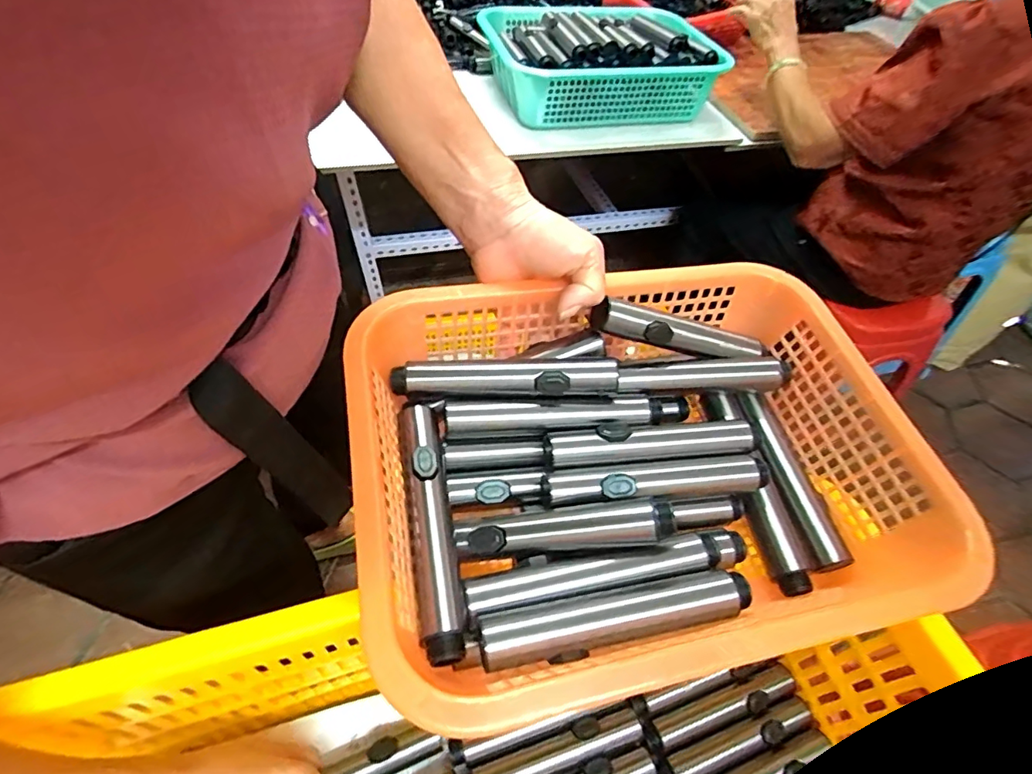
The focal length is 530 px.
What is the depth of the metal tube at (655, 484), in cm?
34.3
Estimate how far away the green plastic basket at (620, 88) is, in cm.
92.9
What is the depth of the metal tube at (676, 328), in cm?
38.9
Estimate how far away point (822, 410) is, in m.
0.290
